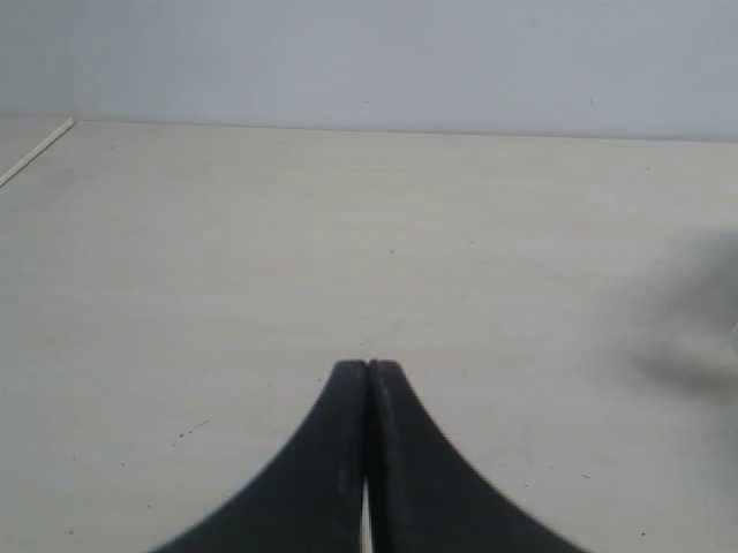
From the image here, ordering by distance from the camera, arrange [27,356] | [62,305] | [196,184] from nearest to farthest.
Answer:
[27,356] < [62,305] < [196,184]

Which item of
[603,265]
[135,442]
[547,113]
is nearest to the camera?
[135,442]

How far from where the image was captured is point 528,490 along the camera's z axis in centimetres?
29.2

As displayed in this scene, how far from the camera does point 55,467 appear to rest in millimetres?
304

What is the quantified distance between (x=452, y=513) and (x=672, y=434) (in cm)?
31.0

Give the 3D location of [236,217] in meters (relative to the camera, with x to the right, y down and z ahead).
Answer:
(-0.117, -0.030, 0.513)

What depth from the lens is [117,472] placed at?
30.0 cm

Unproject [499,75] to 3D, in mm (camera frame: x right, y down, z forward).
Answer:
(144, -190, 616)

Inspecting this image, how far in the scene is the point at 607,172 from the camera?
1.930 feet

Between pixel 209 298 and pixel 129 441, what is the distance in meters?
0.12

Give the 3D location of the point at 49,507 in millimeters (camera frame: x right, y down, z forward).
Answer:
(-158, 128, 284)

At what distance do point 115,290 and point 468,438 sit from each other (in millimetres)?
277

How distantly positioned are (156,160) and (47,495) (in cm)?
39.3

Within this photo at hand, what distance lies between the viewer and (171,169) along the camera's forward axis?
591mm

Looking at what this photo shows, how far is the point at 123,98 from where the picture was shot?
65.9 cm

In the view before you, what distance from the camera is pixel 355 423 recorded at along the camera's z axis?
0.09 metres

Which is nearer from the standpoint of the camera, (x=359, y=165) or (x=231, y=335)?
(x=231, y=335)

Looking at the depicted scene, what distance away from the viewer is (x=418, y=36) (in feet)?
1.95

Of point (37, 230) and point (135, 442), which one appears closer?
point (135, 442)

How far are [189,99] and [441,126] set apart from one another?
291 mm

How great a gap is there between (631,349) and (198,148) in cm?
48.0

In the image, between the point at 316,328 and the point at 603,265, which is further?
the point at 603,265

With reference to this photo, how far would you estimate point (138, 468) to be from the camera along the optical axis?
0.994 feet
